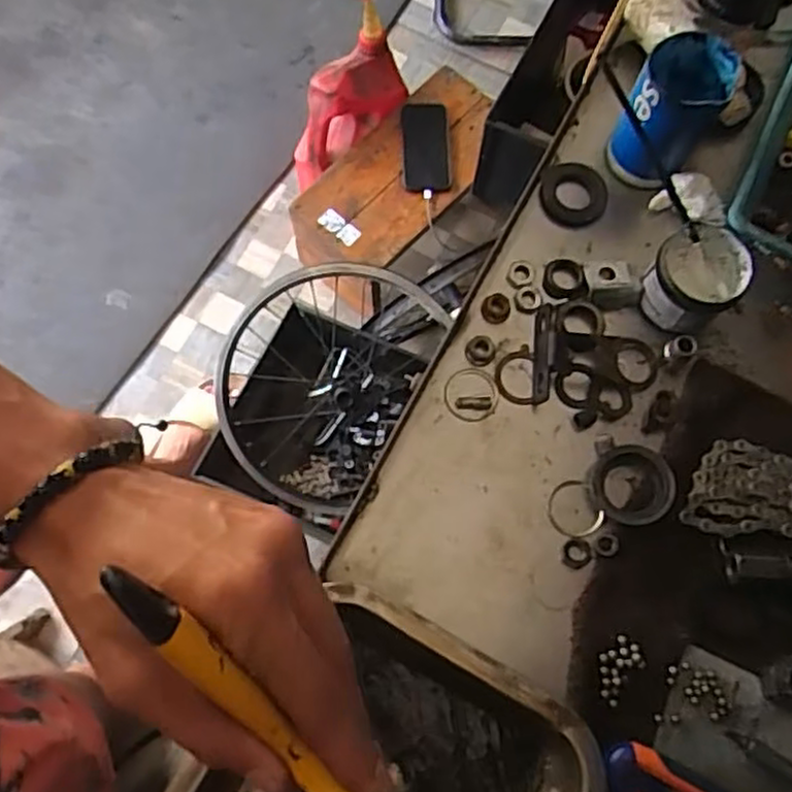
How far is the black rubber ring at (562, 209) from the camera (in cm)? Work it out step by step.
Edges: (538, 195), (608, 195)
Physical size parallel to the image plane ≈ 4.7 cm
Apparent size = 608 - 538 = 70 px
Focal length ≈ 750 px
Distance from the camera = focal length · physical size / apparent size = 750 · 4.7 / 70 = 50.4 cm
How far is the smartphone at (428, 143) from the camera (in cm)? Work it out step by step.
Edges: (426, 103), (431, 193)
Physical size parallel to the image plane ≈ 15.5 cm
Apparent size = √((431 - 426)² + (193 - 103)²) = 90 px
Distance from the camera = focal length · physical size / apparent size = 750 · 15.5 / 90 = 129.2 cm
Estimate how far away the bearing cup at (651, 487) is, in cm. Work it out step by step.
Edges: (586, 484), (676, 484)
Physical size parallel to the image plane ≈ 5.3 cm
Apparent size = 676 - 586 = 90 px
Distance from the camera = focal length · physical size / apparent size = 750 · 5.3 / 90 = 44.2 cm
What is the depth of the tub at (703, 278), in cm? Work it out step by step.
Edges: (643, 315), (741, 240)
Physical size parallel to the image plane ≈ 7.7 cm
Apparent size = √((741 - 643)² + (315 - 240)²) = 123 px
Distance from the camera = focal length · physical size / apparent size = 750 · 7.7 / 123 = 47.0 cm
